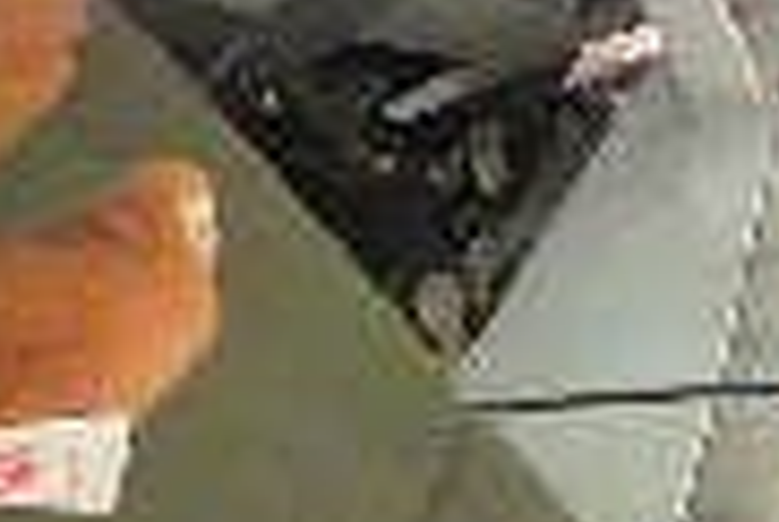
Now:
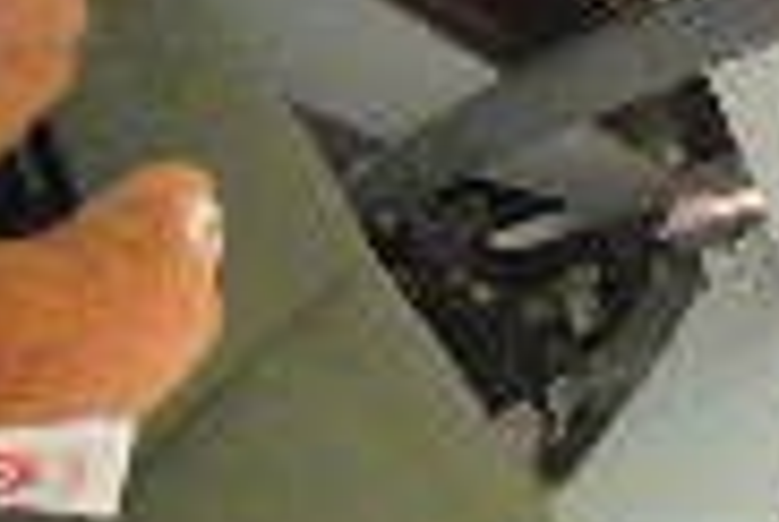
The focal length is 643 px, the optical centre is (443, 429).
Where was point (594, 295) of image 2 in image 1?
[499, 155]
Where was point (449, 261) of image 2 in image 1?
[344, 134]
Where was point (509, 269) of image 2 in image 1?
[407, 139]
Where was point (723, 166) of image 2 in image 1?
[618, 6]
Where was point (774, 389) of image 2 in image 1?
[685, 221]
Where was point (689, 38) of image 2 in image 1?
out of view
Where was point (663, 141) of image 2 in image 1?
out of view
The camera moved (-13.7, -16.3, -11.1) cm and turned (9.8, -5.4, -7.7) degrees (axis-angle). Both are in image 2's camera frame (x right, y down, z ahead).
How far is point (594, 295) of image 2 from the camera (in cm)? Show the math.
Same point in image 1: (499, 155)
Lens distortion: too large to triangulate
Depth by eye ≈ 644.2 cm
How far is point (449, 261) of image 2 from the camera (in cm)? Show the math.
Same point in image 1: (344, 134)
Lens distortion: too large to triangulate
Depth by eye ≈ 606.2 cm
